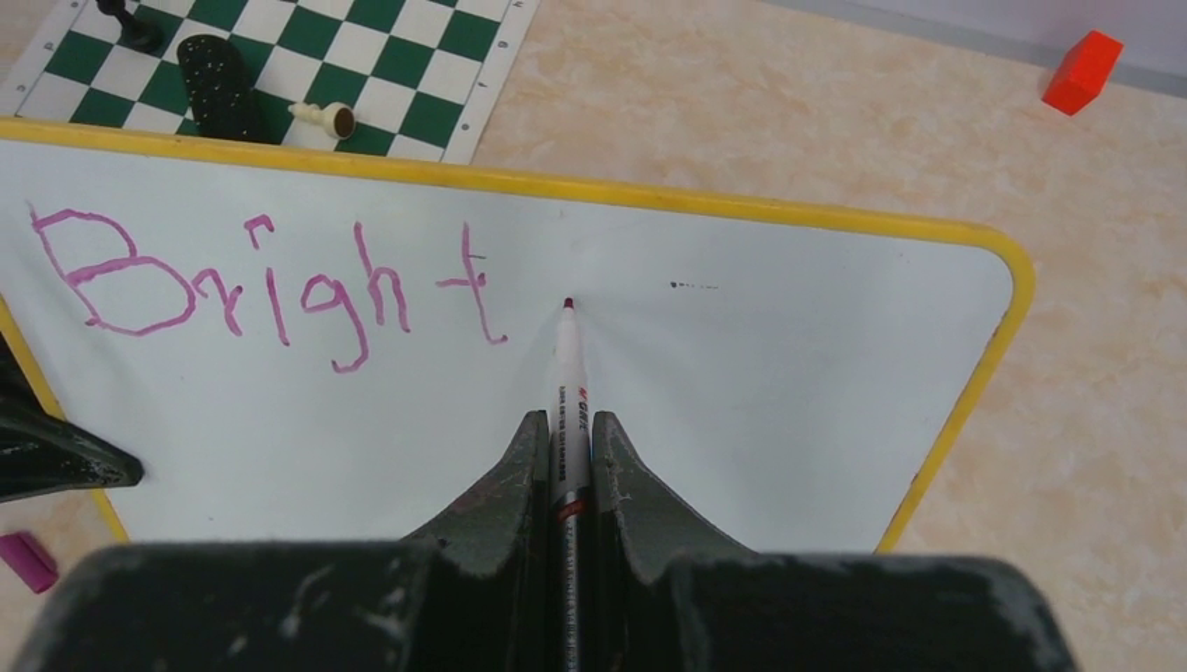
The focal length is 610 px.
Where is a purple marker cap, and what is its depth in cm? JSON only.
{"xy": [31, 563], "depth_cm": 35.2}
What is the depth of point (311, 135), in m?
0.42
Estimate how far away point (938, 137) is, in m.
0.43
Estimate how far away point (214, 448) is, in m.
0.25
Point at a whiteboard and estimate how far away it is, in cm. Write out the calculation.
Pixel: (315, 406)
Edge pixels: (17, 324), (958, 422)
Apparent size = sqrt((958 - 17)^2 + (422 - 324)^2) = 946 px
True size: about 34.2 cm
Depth = focal length * true size / apparent size = 610 * 34.2 / 946 = 22.1 cm
